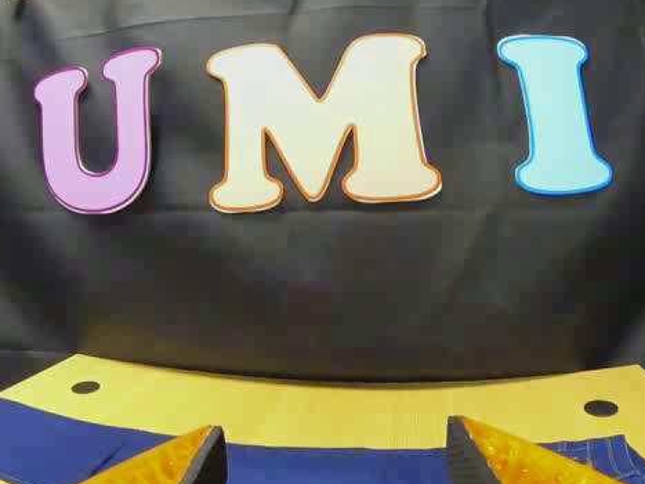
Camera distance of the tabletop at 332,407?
It's about 66.7cm away.
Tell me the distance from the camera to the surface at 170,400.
The depth is 67.8cm.
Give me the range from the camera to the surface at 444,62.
About 69.0cm from the camera.
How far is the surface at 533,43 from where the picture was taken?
About 66.2cm from the camera.
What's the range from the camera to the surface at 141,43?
The surface at 141,43 sits about 73.9cm away.
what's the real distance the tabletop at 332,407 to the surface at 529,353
Roughly 37.2cm in a straight line.
